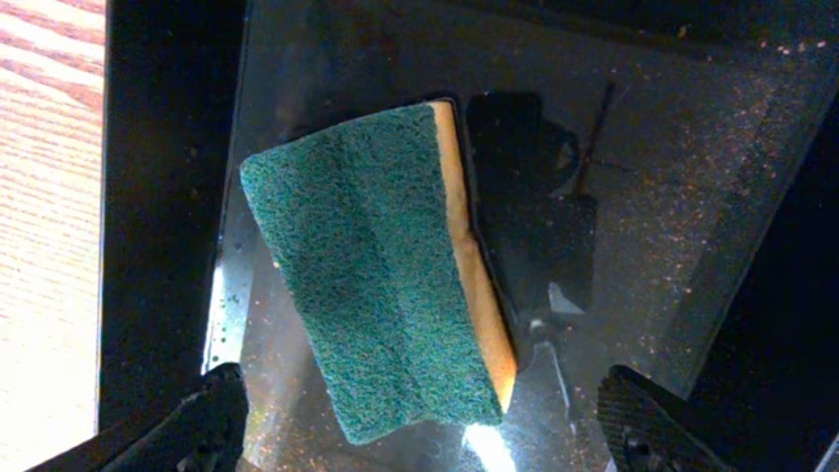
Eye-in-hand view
Tell me whether the green-and-yellow sponge seen at (374,274) is above or below the gripper axis in the wrist view, and how far. Use cm. Use a full sentence.
From the hand camera's perspective, the green-and-yellow sponge seen at (374,274) is offset from the gripper centerline by 1.4 cm up.
If the end effector travels 1 cm straight along where it's pointed, does it stop short of the green-and-yellow sponge seen at (374,274)? Return a boolean.
True
Lateral offset direction of the green-and-yellow sponge seen at (374,274) relative to the TCP: left or right? Use a full sentence.
To reach the green-and-yellow sponge seen at (374,274), the hand has to go left.
